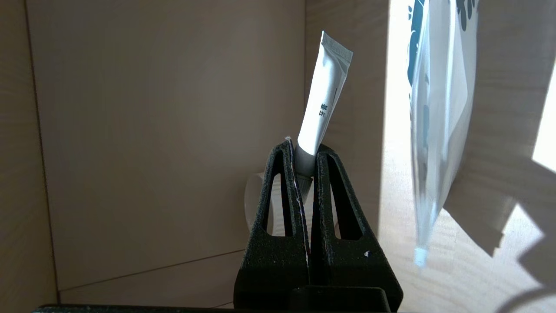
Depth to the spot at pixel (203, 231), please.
The depth is 39.4 cm.
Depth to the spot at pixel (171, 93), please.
The depth is 35.4 cm.
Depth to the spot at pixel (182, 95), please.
The depth is 35.9 cm.
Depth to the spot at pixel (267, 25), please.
The depth is 39.7 cm.
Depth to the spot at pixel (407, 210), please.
The depth is 27.9 cm.
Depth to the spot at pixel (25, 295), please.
The depth is 25.5 cm.
